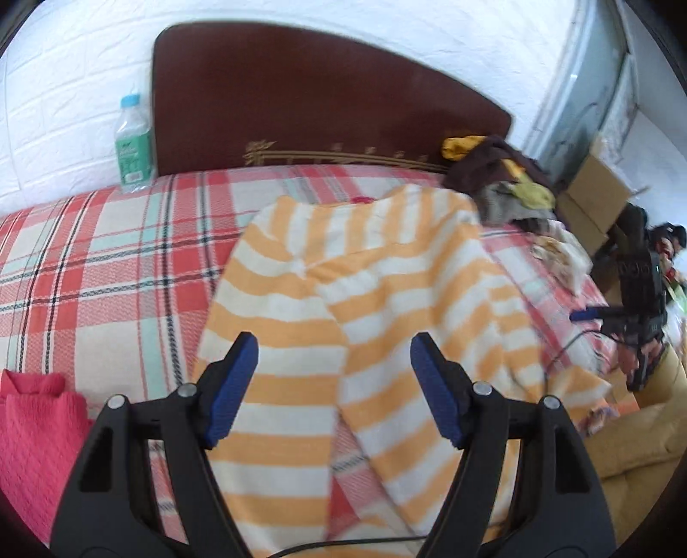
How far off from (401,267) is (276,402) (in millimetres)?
204

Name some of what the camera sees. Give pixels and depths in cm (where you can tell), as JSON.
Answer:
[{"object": "dark headboard", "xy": [322, 107], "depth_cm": 37.7}, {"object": "water bottle", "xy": [133, 146]}, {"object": "plaid bed cover", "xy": [107, 266], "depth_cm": 21.4}, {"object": "pink knitted garment", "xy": [39, 434]}]

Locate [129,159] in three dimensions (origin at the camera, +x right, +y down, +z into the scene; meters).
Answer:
(-0.291, -0.163, 0.270)

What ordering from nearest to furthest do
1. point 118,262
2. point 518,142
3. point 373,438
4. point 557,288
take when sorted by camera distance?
point 373,438
point 118,262
point 557,288
point 518,142

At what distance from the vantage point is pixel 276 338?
22.0 cm

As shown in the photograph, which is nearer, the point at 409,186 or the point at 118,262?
the point at 118,262

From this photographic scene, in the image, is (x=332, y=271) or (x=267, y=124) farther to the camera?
(x=267, y=124)

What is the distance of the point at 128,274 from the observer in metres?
0.217

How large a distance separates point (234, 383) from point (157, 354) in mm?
154

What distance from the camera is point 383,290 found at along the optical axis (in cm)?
27.8

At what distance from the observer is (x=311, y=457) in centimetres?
16.2

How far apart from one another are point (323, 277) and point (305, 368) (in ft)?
0.327

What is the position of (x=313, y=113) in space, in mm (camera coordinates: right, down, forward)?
(-32, -262, 379)

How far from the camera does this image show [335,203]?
0.366 m

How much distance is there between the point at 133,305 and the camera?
0.200 meters

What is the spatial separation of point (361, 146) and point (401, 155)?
0.339 ft

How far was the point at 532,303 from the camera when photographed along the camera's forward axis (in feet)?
1.145

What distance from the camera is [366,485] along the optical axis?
0.153 meters
